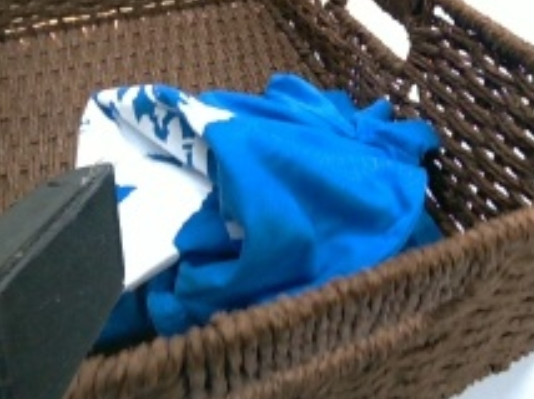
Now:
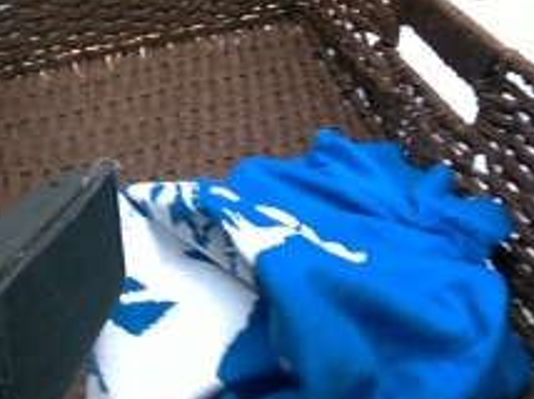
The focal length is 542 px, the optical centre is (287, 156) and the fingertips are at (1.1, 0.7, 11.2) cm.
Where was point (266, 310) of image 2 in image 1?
[217, 195]
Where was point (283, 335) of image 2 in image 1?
[231, 203]
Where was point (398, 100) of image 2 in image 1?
[346, 52]
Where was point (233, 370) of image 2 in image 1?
[188, 241]
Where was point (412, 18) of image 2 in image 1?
out of view
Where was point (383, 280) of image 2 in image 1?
[318, 159]
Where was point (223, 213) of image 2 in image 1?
[179, 98]
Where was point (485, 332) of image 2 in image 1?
[407, 210]
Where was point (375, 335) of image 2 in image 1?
[312, 208]
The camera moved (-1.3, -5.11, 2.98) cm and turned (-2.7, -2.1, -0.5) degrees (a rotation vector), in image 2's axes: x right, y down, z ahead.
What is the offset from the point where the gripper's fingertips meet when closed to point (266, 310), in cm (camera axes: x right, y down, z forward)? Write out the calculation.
Match in image 1: (217, 195)
Lens distortion: small
Corrected for the turn = (217, 195) rotated by (2.7, 2.1, 0.5) degrees = (237, 169)
Parallax in y = 169 - 310 = -141 px
Pixels from centre = 169 - 156 = 13 px
Depth = (focal length * move down - pixels from centre * move ahead) / parallax = (542 * (-5.11) - 13 * 2.98) / (-141) = (-2769.62 - 38.74) / (-141) = -2808.36 / (-141) = 19.9 cm
Right of the camera = (x - centre x) * depth / focal length = (266 - 287) * 19.9 / 542 = -0.8 cm
Down from the camera = (y - centre y) * depth / focal length = (310 - 156) * 19.9 / 542 = 5.7 cm
From the fingertips = (right, down, depth) - fingertips = (-0.8, 5.7, 19.9) - (1.1, 0.7, 11.2) = (-1.9, 5.0, 8.7) cm
Would closing now pinch that exact spot? no
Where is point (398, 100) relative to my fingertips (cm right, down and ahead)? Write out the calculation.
Match in image 1: (346, 52)
Lens distortion: small
Corrected for the turn = (346, 52) rotated by (2.7, 2.1, 0.5) degrees = (368, 25)
Parallax in y = 25 - 100 = -75 px
Pixels from centre = 25 - 156 = -131 px
Depth = (focal length * move down - pixels from centre * move ahead) / parallax = (542 * (-5.11) - (-131) * 2.98) / (-75) = (-2769.62 - (-390.38)) / (-75) = -2379.24 / (-75) = 31.7 cm
Right of the camera = (x - centre x) * depth / focal length = (398 - 287) * 31.7 / 542 = 6.5 cm
Down from the camera = (y - centre y) * depth / focal length = (100 - 156) * 31.7 / 542 = -3.3 cm
From the fingertips = (right, down, depth) - fingertips = (6.5, -3.3, 31.7) - (1.1, 0.7, 11.2) = (5.4, -4.0, 20.5) cm
Would closing now pinch that exact spot? no
